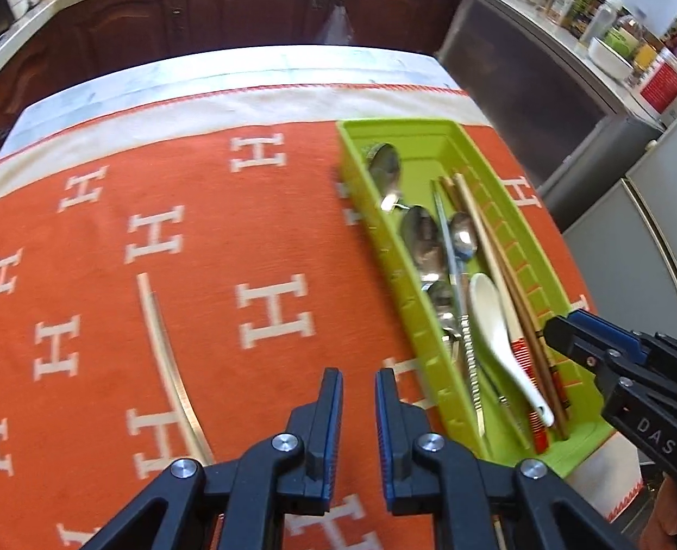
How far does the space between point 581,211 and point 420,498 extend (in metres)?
0.814

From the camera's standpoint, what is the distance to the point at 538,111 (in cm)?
59.1

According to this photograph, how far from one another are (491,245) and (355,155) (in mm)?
129

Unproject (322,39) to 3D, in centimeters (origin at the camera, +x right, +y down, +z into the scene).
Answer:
(-5.5, -64.8, 75.8)

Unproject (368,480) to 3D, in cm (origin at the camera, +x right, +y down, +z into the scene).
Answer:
(1.6, 12.1, 17.1)

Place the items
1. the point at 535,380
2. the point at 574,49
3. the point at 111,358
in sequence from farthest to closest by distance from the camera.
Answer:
the point at 574,49 → the point at 535,380 → the point at 111,358

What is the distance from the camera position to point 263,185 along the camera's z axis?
0.837ft

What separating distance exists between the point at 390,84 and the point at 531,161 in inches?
18.96

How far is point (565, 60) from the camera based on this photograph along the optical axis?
45.5cm

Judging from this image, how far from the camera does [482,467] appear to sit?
0.066 metres

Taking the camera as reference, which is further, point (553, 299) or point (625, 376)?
point (553, 299)

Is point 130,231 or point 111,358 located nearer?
point 111,358

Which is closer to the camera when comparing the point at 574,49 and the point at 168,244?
the point at 168,244

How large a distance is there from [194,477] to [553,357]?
0.802 ft

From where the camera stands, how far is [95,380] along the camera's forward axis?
0.552 ft

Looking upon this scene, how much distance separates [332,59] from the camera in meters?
0.380

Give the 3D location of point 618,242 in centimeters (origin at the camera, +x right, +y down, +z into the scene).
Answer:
(53.0, -6.9, 47.4)

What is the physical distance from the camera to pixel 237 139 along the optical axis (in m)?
0.274

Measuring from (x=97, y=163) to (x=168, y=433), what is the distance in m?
0.249

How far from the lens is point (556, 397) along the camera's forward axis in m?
0.193

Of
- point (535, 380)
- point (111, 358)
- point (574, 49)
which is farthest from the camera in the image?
point (574, 49)

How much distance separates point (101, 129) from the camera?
0.266 metres

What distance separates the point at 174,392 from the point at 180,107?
0.909 feet
